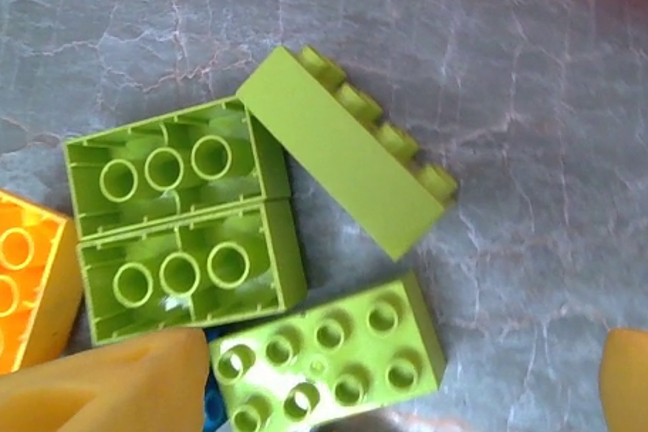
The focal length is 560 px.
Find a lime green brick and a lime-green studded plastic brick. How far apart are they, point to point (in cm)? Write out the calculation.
Lime green brick: pixel (219, 267), depth ≈ 16.3 cm
Lime-green studded plastic brick: pixel (361, 353), depth ≈ 15.5 cm
Difference across the image ≈ 4.8 cm
Depth difference = 16.3 - 15.5 = 0.8 cm
Total distance = sqrt(difference across the image^2 + depth difference^2) = sqrt(4.8^2 + 0.8^2) = 4.9 cm
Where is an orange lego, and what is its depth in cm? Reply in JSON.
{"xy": [17, 293], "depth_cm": 17.5}
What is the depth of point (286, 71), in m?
0.150
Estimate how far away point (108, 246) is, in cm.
16.9
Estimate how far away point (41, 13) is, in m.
0.203
